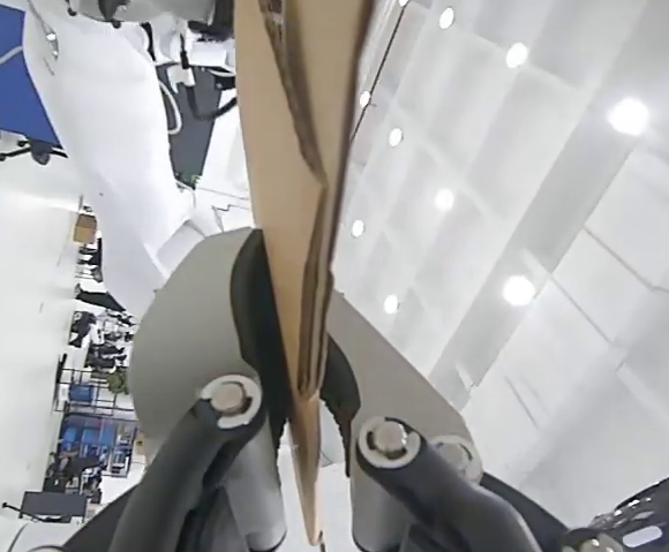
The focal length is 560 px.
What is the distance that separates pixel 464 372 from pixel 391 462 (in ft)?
21.72

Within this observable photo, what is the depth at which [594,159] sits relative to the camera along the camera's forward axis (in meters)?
5.49

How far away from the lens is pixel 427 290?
22.813 ft

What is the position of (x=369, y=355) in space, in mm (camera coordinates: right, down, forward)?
(7, 15, 105)

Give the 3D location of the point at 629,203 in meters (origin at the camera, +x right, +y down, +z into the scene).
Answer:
(2.696, -0.665, 5.007)

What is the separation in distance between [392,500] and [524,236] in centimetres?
614.3

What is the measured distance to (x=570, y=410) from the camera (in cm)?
522.7

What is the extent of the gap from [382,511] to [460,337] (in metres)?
6.43

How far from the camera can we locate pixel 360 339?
109mm

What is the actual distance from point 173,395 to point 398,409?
3.9 cm

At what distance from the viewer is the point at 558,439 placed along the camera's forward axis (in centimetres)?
528.0

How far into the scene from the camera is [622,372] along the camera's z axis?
4.87 metres

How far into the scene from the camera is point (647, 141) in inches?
196.74

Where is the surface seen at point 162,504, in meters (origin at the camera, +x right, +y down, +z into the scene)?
(-0.024, 0.031, 0.074)

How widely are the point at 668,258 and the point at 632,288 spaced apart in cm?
39.2

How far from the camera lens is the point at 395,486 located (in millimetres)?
82

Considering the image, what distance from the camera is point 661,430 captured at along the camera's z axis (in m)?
4.50
